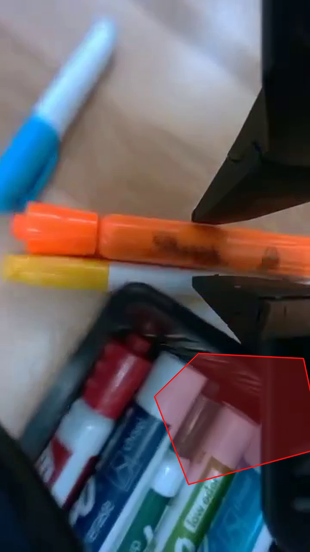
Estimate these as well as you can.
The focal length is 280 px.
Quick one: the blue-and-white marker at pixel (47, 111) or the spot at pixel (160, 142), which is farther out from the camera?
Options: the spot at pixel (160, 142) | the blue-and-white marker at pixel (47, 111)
the spot at pixel (160, 142)
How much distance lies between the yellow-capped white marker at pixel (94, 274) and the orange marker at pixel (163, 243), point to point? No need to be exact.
1 inch.
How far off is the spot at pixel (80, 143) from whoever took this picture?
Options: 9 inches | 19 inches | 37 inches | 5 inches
5 inches
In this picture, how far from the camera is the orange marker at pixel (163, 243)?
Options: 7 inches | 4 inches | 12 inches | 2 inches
4 inches
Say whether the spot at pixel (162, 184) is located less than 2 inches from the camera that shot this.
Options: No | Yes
No
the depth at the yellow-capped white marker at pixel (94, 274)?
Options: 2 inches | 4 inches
4 inches
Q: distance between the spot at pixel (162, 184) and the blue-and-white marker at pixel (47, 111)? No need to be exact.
2 inches.
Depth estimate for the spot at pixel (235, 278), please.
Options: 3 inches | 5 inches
3 inches
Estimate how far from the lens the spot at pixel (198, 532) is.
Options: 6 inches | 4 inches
4 inches
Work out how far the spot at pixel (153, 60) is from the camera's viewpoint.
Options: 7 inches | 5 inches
5 inches
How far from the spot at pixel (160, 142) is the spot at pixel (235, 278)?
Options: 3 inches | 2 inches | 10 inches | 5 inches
3 inches
